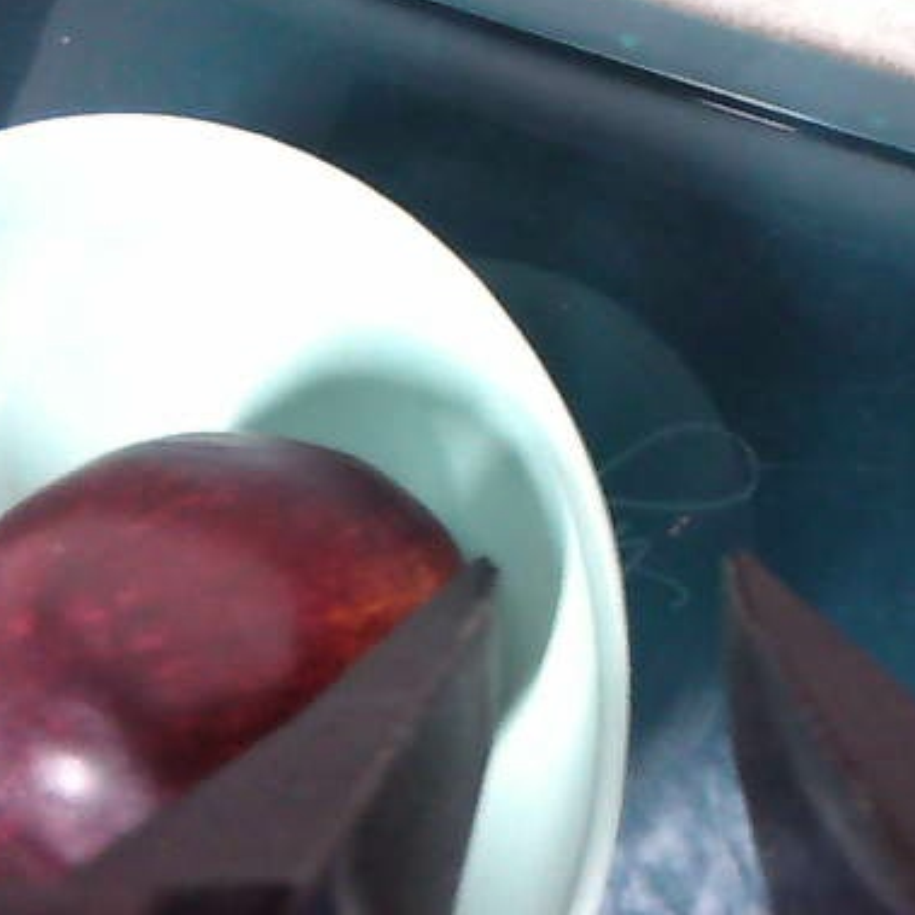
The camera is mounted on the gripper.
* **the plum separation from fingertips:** 0.05 m.
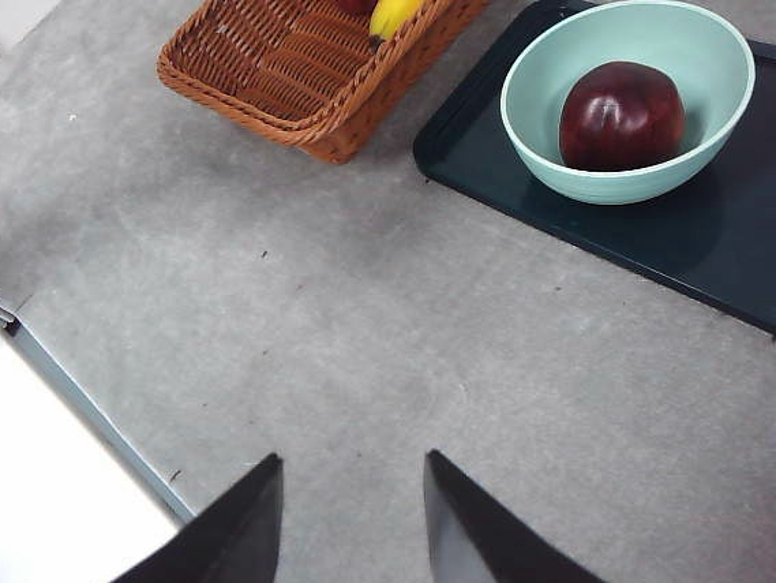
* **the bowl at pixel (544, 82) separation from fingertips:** 0.32 m.
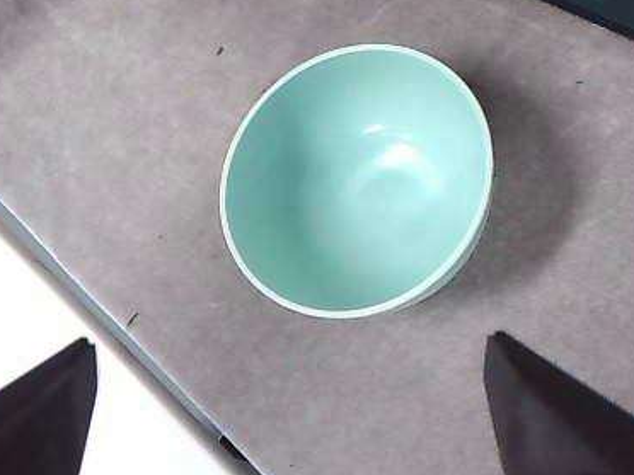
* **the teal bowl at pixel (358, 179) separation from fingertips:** 0.25 m.
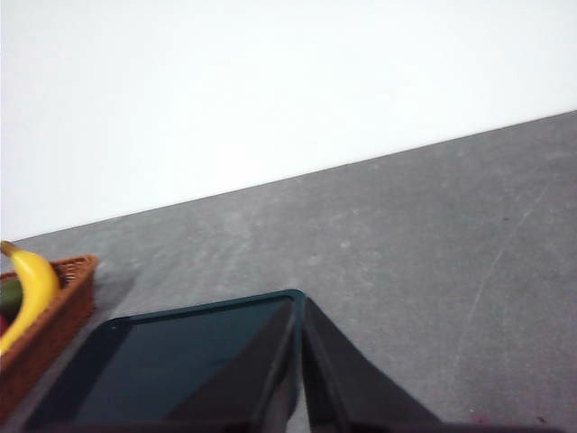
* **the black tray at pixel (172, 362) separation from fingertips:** 0.33 m.
